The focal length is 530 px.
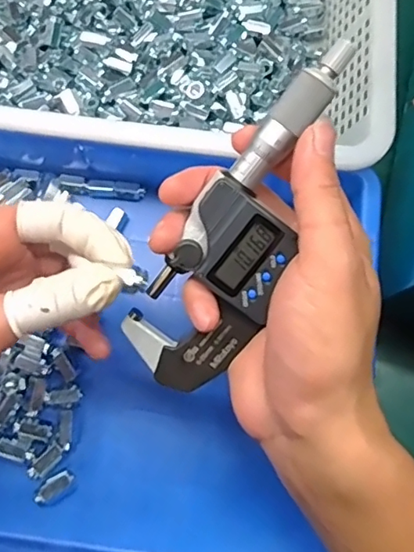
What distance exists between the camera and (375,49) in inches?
12.19

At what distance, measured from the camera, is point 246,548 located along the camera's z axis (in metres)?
0.339

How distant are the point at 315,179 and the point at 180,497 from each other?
223 mm

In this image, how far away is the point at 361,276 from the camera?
0.642 ft

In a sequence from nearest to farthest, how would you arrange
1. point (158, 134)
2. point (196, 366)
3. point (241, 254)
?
1. point (241, 254)
2. point (196, 366)
3. point (158, 134)

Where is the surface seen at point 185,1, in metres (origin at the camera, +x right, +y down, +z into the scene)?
(-0.016, -0.206, 0.368)

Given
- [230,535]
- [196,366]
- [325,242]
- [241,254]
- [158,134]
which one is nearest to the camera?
[325,242]

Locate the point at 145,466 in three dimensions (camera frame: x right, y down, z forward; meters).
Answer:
(-0.036, 0.108, 0.344)

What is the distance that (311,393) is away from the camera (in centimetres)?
19.7

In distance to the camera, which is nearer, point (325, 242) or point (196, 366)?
point (325, 242)

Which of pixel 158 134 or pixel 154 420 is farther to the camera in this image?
pixel 154 420

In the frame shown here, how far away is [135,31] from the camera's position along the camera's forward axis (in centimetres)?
37.1

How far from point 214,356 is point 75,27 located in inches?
10.56

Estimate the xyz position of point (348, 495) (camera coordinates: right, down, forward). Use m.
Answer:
(0.051, 0.076, 0.208)

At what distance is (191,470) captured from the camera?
13.47 inches

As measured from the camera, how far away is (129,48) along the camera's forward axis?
14.70 inches

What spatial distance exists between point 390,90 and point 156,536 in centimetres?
29.1

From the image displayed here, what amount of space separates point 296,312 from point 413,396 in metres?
0.203

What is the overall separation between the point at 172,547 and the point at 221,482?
42 mm

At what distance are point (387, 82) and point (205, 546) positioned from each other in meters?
0.289

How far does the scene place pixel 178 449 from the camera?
0.344 meters

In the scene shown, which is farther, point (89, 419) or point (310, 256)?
point (89, 419)

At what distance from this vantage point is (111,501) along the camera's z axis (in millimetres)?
341
